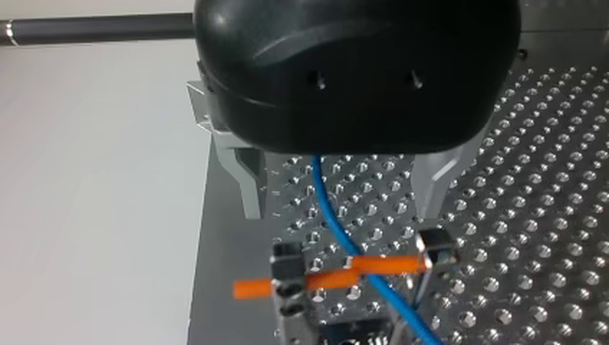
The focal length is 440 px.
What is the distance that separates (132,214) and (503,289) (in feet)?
0.796

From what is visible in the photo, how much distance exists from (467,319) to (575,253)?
3.44 inches

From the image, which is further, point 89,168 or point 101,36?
point 101,36

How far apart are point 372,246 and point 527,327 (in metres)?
0.094

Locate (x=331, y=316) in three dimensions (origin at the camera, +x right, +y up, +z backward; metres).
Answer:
(0.012, -0.072, -0.240)

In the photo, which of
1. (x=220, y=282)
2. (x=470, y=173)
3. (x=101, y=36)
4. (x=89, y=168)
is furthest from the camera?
(x=101, y=36)

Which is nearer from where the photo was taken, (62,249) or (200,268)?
(200,268)

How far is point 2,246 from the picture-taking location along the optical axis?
0.944 ft

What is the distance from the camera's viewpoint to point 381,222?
0.931 ft

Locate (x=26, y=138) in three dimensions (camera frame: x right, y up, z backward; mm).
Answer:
(-236, 39, -365)

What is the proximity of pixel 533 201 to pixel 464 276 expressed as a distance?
82 mm

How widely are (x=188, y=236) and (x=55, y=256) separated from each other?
0.085m

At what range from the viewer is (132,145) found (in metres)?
0.356

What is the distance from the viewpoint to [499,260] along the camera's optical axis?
264 millimetres

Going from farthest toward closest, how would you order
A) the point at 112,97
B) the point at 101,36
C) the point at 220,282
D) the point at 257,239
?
1. the point at 101,36
2. the point at 112,97
3. the point at 257,239
4. the point at 220,282

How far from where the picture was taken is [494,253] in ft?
0.878

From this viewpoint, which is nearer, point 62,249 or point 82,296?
point 82,296

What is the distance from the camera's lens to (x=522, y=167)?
0.316m

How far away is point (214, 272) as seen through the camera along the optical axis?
0.260 meters

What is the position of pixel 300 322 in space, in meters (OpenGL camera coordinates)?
(-0.002, -0.025, -0.081)

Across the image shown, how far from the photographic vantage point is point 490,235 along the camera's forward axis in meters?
0.277

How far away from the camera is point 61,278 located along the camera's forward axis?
26.9 cm

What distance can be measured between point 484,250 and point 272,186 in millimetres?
144
